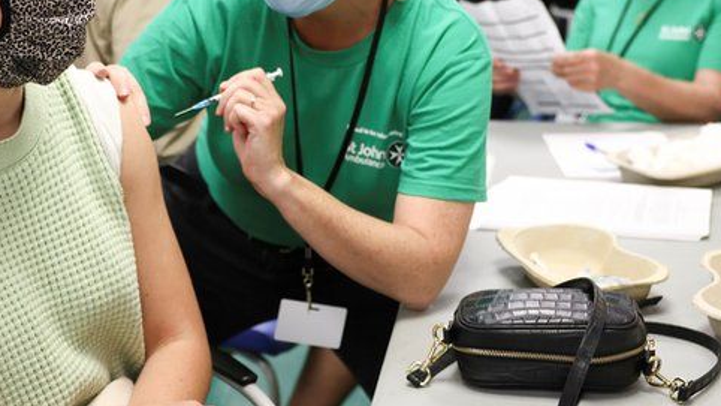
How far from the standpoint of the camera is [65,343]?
149 centimetres

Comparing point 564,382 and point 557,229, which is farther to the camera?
point 557,229

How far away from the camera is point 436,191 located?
1.86 metres

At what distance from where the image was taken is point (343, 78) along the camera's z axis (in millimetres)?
2019

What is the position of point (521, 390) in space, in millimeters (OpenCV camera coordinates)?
(181, 212, 1512)

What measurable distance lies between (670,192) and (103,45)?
1.15 meters

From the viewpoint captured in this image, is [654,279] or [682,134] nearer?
[654,279]

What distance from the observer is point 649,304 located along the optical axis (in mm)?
1774

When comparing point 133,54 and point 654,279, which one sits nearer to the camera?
point 654,279

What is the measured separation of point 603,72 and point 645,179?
403 mm

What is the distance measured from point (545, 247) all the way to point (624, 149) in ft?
1.89

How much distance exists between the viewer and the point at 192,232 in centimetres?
226

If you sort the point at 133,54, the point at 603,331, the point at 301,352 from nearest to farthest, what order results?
the point at 603,331, the point at 133,54, the point at 301,352

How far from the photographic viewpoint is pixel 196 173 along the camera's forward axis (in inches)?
93.0

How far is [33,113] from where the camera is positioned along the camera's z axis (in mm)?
1530

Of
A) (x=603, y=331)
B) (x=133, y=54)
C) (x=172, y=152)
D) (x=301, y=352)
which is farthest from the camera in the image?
(x=301, y=352)

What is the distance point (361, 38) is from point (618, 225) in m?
0.50

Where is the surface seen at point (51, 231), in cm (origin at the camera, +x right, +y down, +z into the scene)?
(-36, 3, 149)

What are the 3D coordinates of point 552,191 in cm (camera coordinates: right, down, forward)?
(33, -2, 229)

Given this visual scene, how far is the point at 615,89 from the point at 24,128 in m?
1.58

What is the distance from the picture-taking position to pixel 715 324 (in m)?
1.66

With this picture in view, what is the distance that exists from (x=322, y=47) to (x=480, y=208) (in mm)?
390

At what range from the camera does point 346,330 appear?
224 centimetres
